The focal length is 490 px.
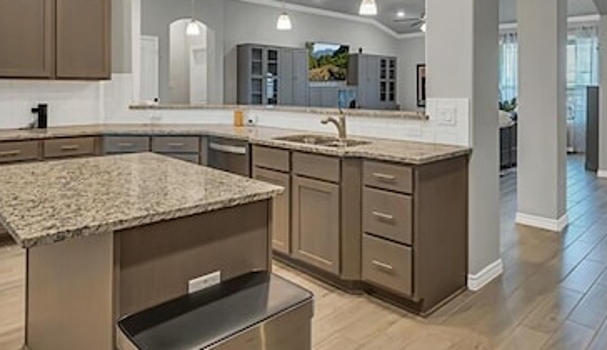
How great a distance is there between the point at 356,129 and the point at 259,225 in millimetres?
2117

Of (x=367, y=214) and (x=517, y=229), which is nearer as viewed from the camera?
(x=367, y=214)

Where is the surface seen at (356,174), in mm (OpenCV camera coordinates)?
(301, -9, 2872)

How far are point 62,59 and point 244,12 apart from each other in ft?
14.6

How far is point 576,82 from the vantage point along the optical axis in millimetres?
9535

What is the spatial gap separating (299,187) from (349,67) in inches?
286

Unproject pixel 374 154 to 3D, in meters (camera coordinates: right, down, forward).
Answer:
(0.39, -0.12, 2.75)

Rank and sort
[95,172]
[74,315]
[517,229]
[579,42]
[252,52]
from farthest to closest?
[579,42], [252,52], [517,229], [95,172], [74,315]

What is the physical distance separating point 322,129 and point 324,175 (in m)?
1.03

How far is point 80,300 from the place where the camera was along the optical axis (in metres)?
1.56

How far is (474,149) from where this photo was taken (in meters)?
3.03

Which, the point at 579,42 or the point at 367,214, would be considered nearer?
the point at 367,214

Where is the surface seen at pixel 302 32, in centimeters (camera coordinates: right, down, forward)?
(-3, -270, 916)

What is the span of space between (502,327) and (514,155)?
5.92 meters

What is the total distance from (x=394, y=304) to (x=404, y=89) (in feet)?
30.8

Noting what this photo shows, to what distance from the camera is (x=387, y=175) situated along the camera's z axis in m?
2.73

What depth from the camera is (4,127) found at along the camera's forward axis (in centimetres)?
417

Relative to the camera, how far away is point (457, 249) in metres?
2.99

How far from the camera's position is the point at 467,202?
305 cm

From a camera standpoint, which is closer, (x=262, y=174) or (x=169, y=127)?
(x=262, y=174)

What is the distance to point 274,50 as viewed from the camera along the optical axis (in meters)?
8.23

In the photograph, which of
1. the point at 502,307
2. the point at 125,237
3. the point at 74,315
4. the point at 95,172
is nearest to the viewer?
the point at 125,237

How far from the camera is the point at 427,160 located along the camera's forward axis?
263 centimetres
